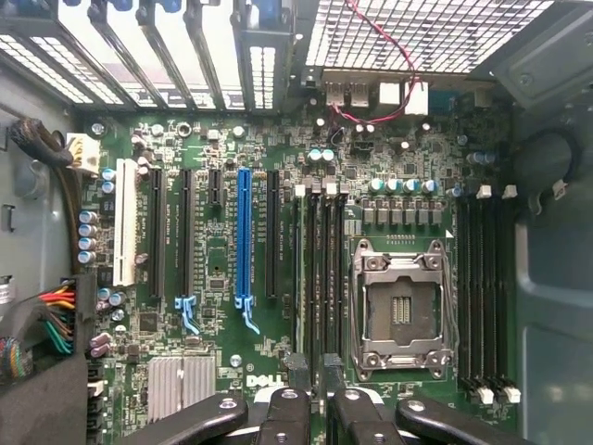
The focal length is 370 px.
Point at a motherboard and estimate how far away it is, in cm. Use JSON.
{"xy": [252, 241], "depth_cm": 26.9}
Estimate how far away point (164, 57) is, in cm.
19.1
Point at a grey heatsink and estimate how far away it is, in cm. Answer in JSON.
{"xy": [180, 380], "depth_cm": 25.4}
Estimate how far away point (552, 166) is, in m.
0.249
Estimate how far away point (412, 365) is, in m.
0.269
